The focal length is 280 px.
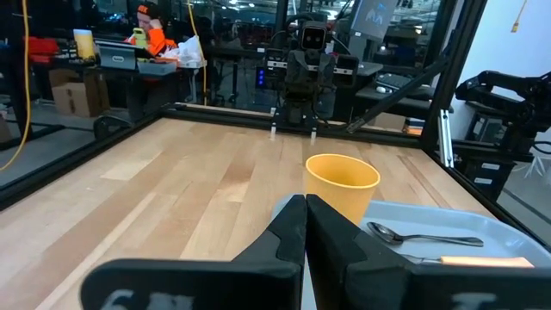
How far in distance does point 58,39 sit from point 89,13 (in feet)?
3.233

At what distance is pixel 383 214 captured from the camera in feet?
1.371

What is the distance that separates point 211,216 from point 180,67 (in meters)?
2.075

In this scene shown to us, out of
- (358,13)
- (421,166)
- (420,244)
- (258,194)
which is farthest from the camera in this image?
(358,13)

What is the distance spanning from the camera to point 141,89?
7.800 feet

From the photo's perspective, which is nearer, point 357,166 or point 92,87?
point 357,166

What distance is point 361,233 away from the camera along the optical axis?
0.072 m

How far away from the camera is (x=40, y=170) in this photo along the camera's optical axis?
0.406 metres

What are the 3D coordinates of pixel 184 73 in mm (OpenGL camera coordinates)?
(-772, 694, -2291)

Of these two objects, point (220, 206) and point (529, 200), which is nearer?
point (220, 206)

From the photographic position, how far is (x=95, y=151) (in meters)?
0.500

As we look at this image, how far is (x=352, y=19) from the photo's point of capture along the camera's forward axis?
103.7 centimetres

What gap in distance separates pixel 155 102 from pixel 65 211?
7.375 feet

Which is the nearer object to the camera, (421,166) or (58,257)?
(58,257)

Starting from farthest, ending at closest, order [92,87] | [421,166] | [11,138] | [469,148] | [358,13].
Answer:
[92,87] → [11,138] → [358,13] → [469,148] → [421,166]

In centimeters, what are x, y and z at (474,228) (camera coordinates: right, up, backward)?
(29.2, -10.5, -40.9)

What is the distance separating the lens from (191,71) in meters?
2.353

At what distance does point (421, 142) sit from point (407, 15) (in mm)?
3152

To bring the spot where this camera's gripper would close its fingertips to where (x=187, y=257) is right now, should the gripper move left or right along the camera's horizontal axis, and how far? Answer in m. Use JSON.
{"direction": "left", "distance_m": 0.111}

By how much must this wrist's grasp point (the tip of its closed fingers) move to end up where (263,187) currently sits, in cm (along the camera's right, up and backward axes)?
(-3.6, -3.1, -36.2)

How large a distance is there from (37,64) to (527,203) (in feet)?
12.803

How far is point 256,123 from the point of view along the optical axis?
0.764 metres

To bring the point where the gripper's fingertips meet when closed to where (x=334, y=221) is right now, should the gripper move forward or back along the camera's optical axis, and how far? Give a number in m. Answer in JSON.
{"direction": "back", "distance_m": 0.030}

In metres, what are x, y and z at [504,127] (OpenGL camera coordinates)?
(0.640, 0.086, -0.777)

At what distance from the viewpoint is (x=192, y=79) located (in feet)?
8.125

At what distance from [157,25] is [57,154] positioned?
134.1 centimetres

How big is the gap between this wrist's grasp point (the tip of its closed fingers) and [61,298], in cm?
26.5
